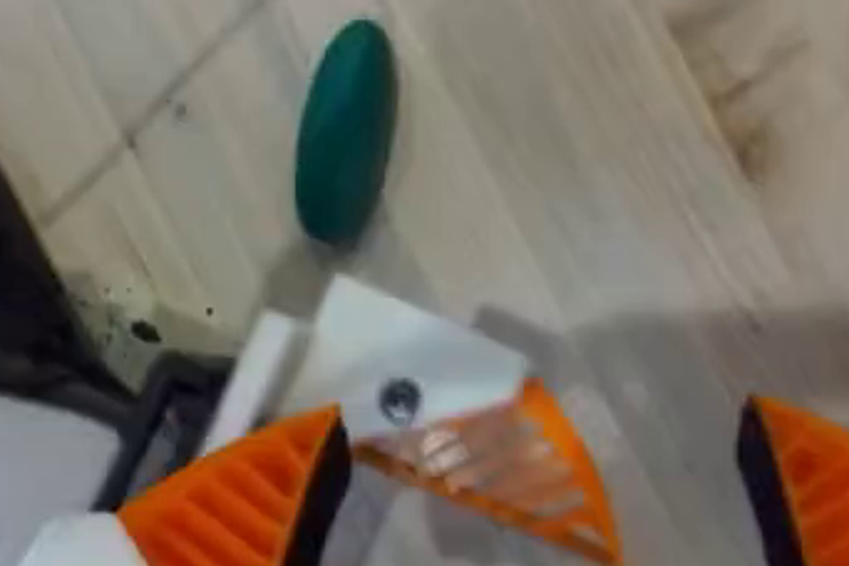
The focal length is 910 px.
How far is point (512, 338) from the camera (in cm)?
38.9
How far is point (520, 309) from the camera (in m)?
0.388
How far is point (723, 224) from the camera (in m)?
0.374
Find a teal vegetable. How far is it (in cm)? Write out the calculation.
Position in the image: (351, 105)
Edges: (323, 243), (369, 22)
Size in pixels = sqrt((369 - 323)**2 + (243 - 22)**2) = 226 px
Physical size ~ 9.1 cm
Depth = focal length * physical size / size in pixels = 910 * 9.1 / 226 = 36.6 cm
